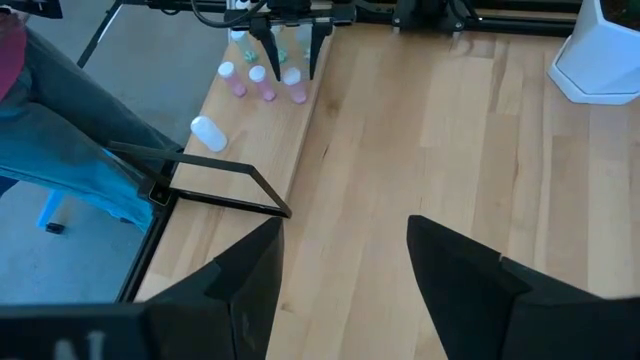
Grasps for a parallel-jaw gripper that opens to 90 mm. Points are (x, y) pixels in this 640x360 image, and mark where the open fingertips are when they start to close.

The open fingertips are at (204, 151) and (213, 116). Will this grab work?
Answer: Yes

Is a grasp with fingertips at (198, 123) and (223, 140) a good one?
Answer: Yes

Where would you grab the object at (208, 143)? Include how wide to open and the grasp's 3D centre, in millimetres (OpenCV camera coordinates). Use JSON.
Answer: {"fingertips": [[198, 146], [219, 121]], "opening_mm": 50, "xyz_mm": [-171, -69, 502]}

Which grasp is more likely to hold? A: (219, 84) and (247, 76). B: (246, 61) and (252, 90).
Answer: A

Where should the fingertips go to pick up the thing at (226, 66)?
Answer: [[221, 88], [246, 73]]

